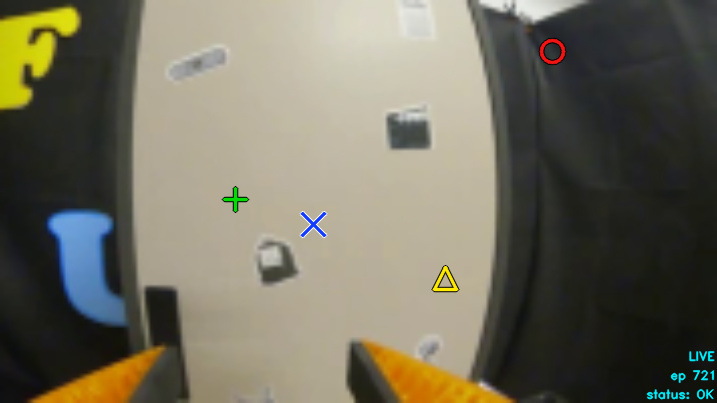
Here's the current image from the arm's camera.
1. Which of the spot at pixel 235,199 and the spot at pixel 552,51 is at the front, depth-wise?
The spot at pixel 235,199.
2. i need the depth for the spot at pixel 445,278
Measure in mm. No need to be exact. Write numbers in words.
Three hundred thirty-six millimetres.
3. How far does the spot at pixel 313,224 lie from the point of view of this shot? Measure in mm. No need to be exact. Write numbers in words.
Three hundred thirteen millimetres.
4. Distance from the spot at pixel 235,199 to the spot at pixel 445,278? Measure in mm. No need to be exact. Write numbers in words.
Two hundred eight millimetres.
